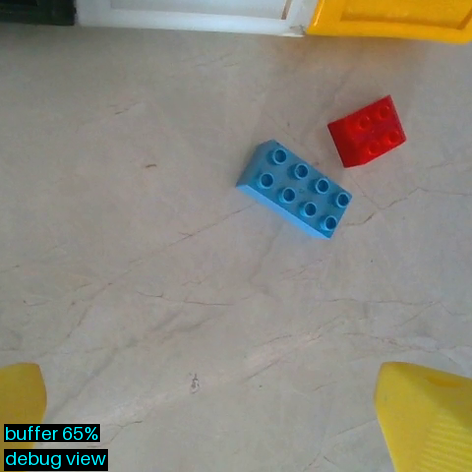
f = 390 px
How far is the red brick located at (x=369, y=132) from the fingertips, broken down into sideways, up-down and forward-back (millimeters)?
You'd move 100 millimeters right, 27 millimeters up and 173 millimeters forward.
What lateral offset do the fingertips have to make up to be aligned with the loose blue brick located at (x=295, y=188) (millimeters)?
Looks like 52 millimeters right.
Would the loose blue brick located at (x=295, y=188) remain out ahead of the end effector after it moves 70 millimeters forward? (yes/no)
Yes
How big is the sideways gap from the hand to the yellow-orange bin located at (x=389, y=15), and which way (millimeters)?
Approximately 104 millimeters right.
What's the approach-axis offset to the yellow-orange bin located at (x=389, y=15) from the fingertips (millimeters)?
Approx. 183 millimeters.
